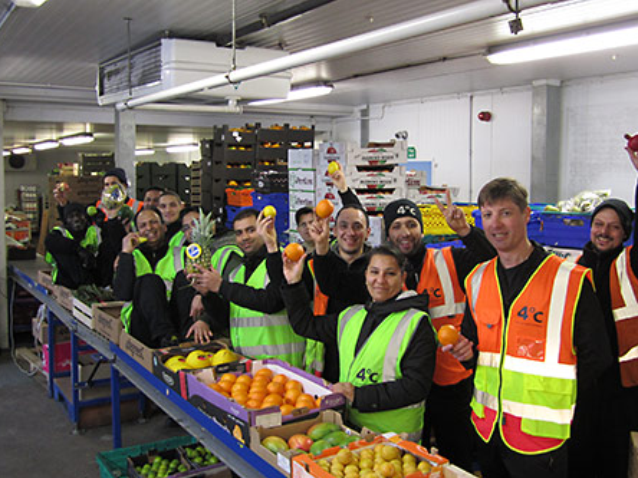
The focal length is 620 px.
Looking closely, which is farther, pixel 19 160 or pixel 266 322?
pixel 19 160

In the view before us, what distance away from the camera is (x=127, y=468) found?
4601 mm

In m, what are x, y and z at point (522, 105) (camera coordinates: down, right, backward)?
(-2.38, 3.62, -10.83)

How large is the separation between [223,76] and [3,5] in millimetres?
1701

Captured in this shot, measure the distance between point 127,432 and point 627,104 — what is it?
8369mm

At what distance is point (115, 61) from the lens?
6732 millimetres

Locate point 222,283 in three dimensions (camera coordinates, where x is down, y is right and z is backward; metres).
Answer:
(0.27, -0.59, -3.86)

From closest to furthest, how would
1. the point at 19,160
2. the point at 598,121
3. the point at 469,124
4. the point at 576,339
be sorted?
the point at 576,339 < the point at 598,121 < the point at 469,124 < the point at 19,160

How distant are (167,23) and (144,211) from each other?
1.77 metres

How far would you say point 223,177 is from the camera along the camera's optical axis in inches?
414

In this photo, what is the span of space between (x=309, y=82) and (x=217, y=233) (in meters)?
3.29

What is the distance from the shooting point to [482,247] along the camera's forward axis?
12.0 feet

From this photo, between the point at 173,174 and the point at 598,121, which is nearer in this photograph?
the point at 598,121

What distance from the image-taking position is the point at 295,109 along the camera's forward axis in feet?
41.7

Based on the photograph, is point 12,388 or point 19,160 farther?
point 19,160

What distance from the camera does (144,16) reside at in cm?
530

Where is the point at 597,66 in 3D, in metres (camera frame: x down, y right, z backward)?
(-2.51, 4.04, -8.79)

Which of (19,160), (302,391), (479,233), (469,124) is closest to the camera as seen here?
(302,391)

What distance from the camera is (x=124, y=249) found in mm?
4905

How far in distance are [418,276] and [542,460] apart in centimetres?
154

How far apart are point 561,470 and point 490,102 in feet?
32.4

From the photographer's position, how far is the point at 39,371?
794 cm

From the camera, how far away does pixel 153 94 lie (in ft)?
19.2
